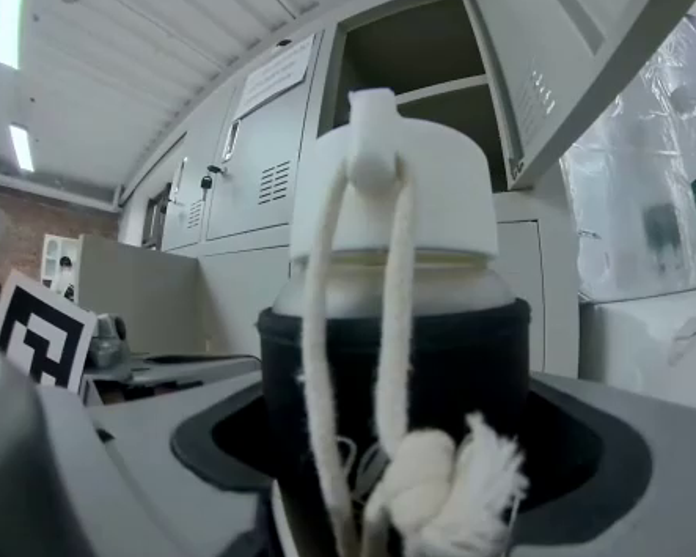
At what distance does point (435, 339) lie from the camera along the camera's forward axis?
6.9cm

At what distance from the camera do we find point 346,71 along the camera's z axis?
0.364 m

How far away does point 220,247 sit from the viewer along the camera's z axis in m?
0.426

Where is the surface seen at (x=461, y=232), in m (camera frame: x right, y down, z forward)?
(0.044, -0.018, 0.084)

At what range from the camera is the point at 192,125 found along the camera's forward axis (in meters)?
0.633

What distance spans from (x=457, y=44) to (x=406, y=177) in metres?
0.528

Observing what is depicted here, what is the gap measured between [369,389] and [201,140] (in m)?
0.751

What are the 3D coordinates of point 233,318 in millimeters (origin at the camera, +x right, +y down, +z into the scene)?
(-191, 67, 389)

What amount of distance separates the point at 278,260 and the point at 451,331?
29.6 cm

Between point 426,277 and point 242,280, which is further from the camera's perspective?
point 242,280

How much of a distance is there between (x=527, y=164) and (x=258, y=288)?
0.362m

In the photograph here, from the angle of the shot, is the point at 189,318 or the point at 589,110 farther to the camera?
the point at 189,318

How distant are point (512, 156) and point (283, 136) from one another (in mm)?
344

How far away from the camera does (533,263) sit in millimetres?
163

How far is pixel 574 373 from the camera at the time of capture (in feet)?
0.461

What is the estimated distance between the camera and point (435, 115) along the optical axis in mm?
312

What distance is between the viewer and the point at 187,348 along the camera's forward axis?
45.3 centimetres

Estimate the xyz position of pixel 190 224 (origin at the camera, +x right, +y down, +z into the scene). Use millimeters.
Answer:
(-376, -119, 523)

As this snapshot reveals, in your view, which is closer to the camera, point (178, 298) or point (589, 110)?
point (589, 110)

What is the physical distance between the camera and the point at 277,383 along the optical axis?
87 mm

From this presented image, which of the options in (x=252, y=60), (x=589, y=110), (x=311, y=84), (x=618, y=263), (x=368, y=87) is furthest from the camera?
(x=252, y=60)

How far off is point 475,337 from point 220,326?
442 millimetres

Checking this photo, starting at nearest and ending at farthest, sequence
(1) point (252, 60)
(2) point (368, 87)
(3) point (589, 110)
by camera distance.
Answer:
1. (3) point (589, 110)
2. (2) point (368, 87)
3. (1) point (252, 60)
